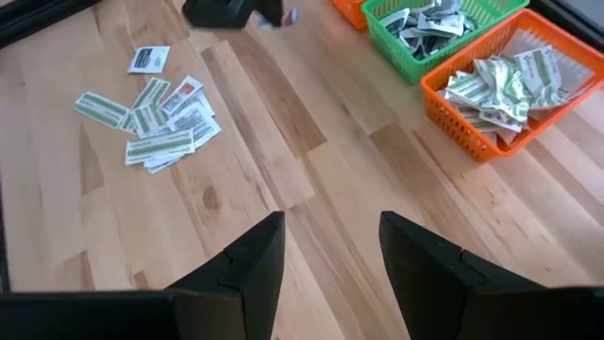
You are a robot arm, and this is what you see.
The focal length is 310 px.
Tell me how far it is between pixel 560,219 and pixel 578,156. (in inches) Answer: 3.0 inches.
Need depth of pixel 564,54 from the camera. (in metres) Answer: 0.316 metres.
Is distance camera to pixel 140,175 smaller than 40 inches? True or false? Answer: True.
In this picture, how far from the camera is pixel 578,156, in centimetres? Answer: 31.7 centimetres.
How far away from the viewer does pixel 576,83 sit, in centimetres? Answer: 31.6 centimetres.
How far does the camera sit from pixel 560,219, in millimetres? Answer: 297 millimetres.
